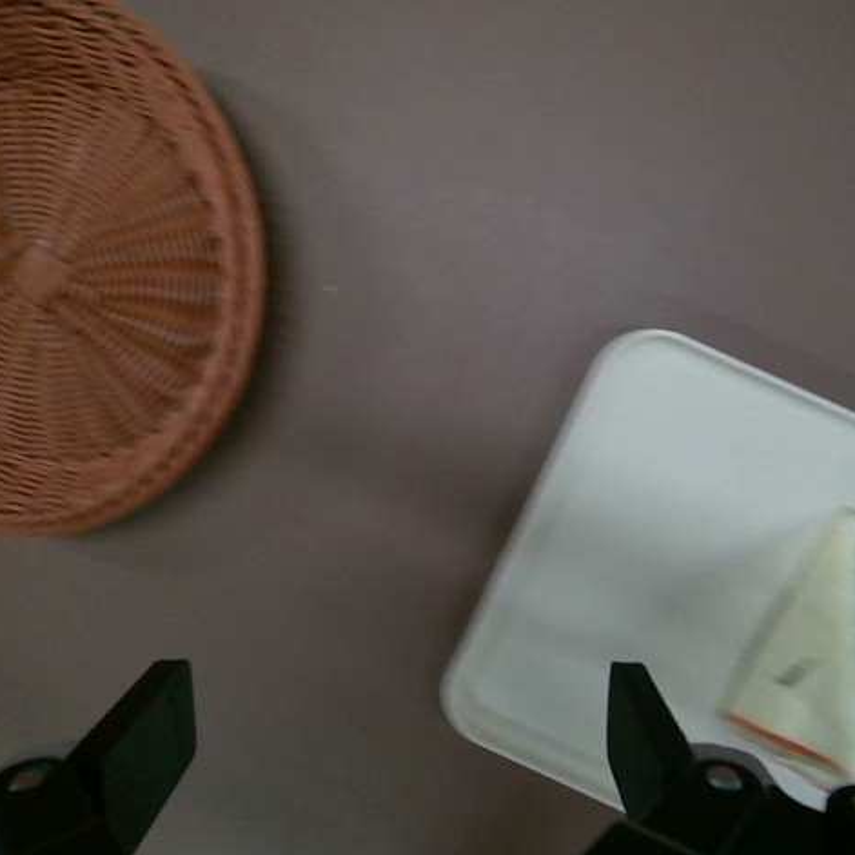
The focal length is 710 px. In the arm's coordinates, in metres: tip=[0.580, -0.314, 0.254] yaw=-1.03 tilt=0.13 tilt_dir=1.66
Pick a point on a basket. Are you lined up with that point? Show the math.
Basket: at (68, 255)
Where the gripper would land: (485, 487)
Error right in the picture ≈ -0.241 m
Error up in the picture ≈ 0.138 m
Picture right, in the arm's axes = (cos(yaw), sin(yaw)) = (cos(-1.03), sin(-1.03)) = (0.515, -0.857)
Picture up, in the arm's axes = (-sin(yaw), cos(yaw)) = (0.857, 0.515)
Move = error right × picture right + error up × picture up = -0.241 × (0.515, -0.857) + 0.138 × (0.857, 0.515) = (-0.006, 0.278) m
New position = tip + move = (0.580, -0.314) + (-0.006, 0.278) = (0.574, -0.036) m
Length of the move = √((-0.006)² + 0.278²) = 0.278 m
Lined up (within 0.02 m)? 0.278 ≥ 0.02, so no
